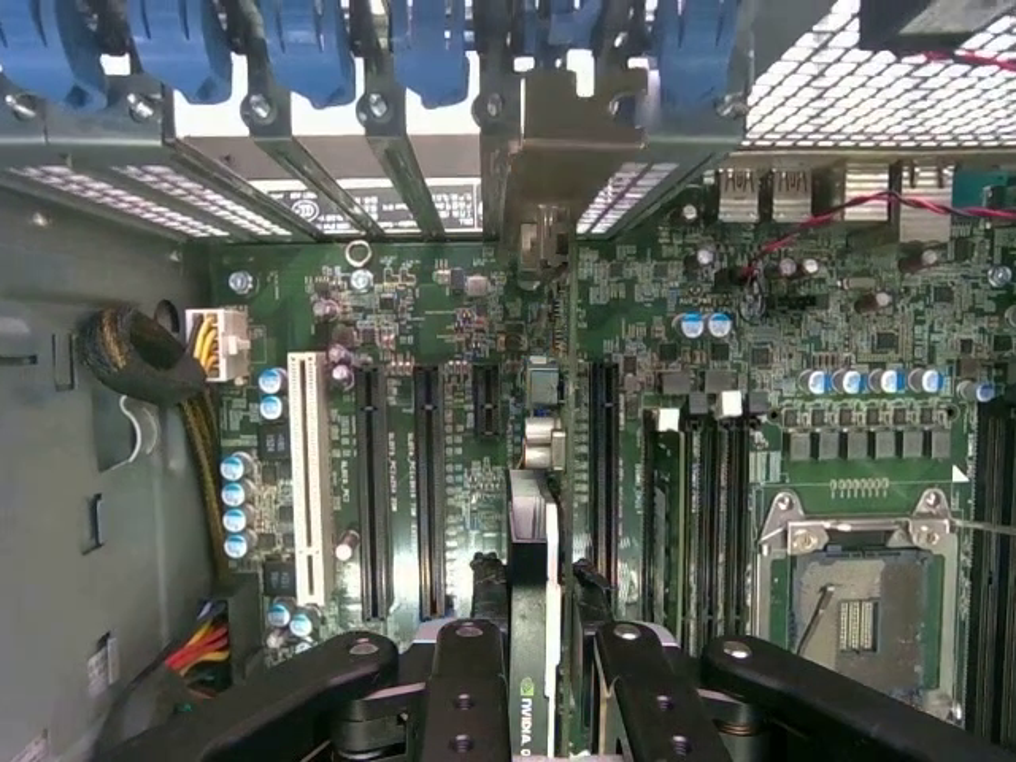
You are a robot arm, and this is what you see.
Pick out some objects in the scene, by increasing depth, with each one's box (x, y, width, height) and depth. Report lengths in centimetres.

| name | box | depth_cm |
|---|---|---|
| blue plastic clip | [0, 0, 108, 111] | 9.4 |
| blue plastic clip | [127, 0, 105, 105] | 9.5 |
| blue plastic clip | [259, 0, 97, 108] | 9.6 |
| blue plastic clip | [652, 0, 88, 111] | 9.6 |
| blue plastic clip | [391, 0, 79, 108] | 9.9 |
| red wire | [922, 51, 94, 20] | 11.2 |
| black sleeved cable | [79, 306, 150, 273] | 15.7 |
| green motherboard | [206, 219, 810, 502] | 22.6 |

